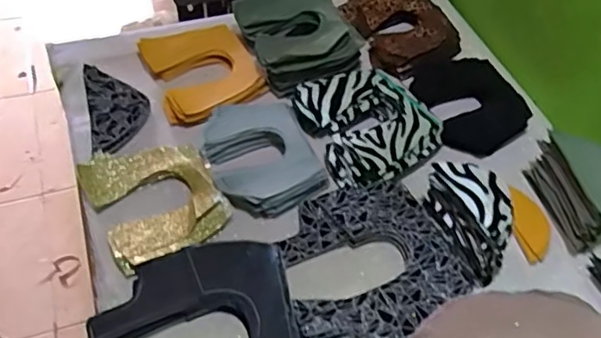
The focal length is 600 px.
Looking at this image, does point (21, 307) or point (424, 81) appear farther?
point (21, 307)

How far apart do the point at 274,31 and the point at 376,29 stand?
6.27 inches

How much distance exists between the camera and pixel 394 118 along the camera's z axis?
0.743m

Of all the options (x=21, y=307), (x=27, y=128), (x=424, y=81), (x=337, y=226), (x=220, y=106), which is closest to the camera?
(x=337, y=226)

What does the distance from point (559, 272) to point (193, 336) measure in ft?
1.306

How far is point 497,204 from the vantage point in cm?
60.2

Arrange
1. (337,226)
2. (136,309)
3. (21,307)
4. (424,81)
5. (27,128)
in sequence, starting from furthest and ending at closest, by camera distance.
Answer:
(27,128) → (21,307) → (424,81) → (337,226) → (136,309)

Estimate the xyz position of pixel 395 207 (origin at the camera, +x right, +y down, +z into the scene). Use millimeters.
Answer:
(106, 43, 669)

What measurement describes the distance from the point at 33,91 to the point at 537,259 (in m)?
1.621

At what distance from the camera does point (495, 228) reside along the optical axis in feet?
1.934

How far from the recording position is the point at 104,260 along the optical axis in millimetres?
639

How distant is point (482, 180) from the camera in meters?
0.625

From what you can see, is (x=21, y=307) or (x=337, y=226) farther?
(x=21, y=307)

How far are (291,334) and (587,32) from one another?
0.484 m

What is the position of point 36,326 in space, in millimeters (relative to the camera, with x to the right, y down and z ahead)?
(-585, 350, 1376)

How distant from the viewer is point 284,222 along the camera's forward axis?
2.248 ft

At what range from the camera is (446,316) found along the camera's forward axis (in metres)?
0.566

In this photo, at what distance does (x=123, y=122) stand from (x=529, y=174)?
50.2 cm

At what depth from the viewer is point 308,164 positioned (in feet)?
2.308

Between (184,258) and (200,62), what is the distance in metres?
0.318

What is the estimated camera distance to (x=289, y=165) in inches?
27.52

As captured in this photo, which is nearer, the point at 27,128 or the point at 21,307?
the point at 21,307

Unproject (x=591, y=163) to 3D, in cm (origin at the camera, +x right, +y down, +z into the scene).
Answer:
(31.5, -0.6, 63.3)
